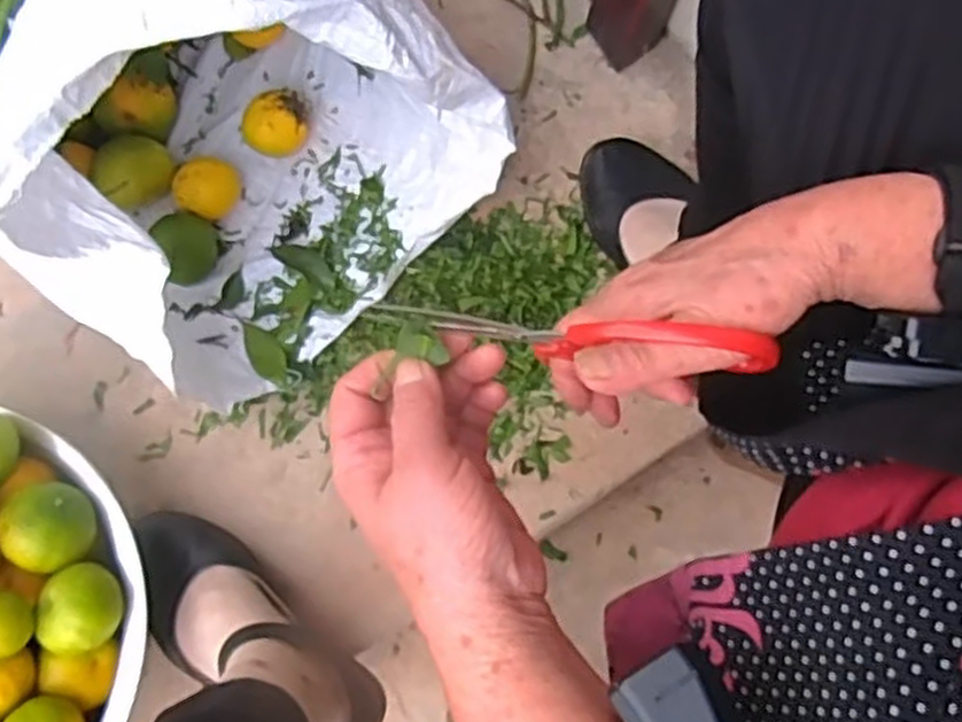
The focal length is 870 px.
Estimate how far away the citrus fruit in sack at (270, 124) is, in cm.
74.9
